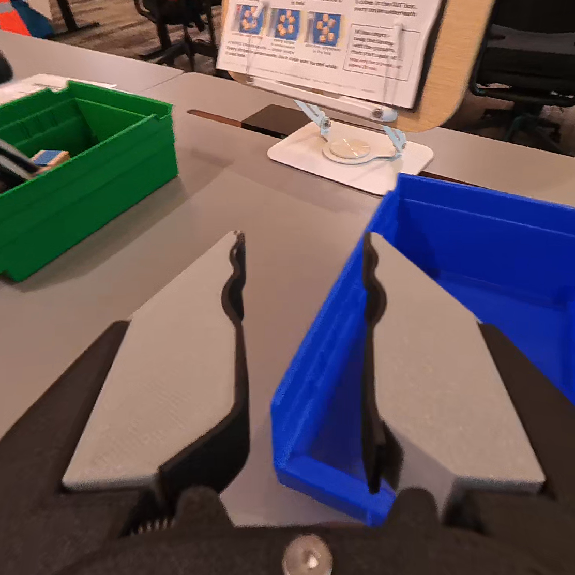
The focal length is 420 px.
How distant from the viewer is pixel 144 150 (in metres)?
0.541

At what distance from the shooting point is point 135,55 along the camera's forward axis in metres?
3.504

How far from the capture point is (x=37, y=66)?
1003mm

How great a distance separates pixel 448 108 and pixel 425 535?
0.465m

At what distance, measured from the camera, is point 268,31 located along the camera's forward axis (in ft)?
1.695

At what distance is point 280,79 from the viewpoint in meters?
0.522

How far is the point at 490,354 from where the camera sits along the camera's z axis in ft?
0.275

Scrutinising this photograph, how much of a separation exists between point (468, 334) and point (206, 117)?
0.781 m

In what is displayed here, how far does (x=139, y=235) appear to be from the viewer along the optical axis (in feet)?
1.721

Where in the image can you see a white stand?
(346, 149)

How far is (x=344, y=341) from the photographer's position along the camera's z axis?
0.339 metres

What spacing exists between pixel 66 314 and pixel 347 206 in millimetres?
353

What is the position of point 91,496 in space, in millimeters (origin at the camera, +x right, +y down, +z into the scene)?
(-28, 30, 63)

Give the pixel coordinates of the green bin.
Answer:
[78, 197]

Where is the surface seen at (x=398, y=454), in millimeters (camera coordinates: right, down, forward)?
(19, 27, 69)
